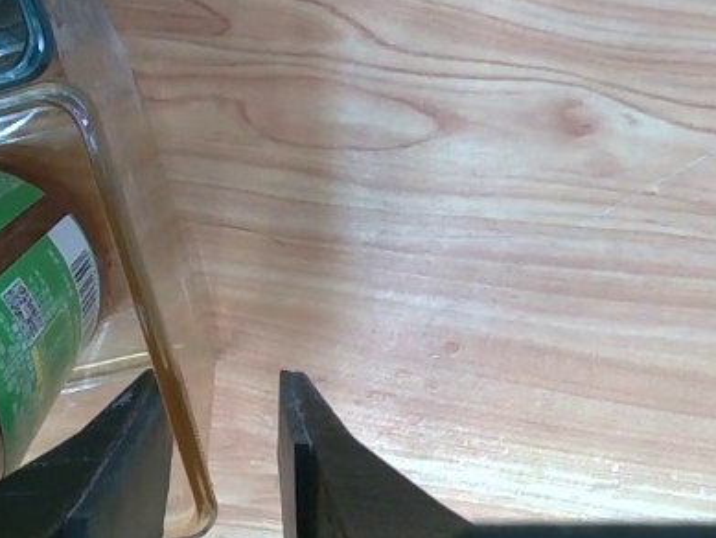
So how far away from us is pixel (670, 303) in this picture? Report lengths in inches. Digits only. 8.0
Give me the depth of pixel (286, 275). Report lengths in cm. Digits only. 19.0
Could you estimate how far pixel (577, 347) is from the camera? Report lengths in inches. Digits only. 8.0
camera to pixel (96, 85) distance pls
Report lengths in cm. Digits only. 17.0
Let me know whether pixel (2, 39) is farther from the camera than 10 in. no
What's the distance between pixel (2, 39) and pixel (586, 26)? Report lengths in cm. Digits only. 12.7
